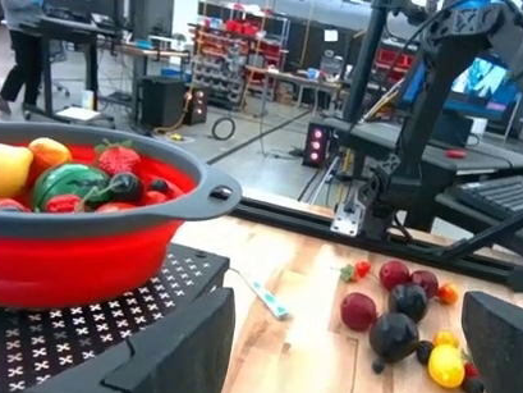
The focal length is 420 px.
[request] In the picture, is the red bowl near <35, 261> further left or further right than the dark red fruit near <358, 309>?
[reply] left
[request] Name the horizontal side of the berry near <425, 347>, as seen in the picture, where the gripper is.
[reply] left
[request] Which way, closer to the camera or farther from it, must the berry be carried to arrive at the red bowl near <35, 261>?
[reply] closer
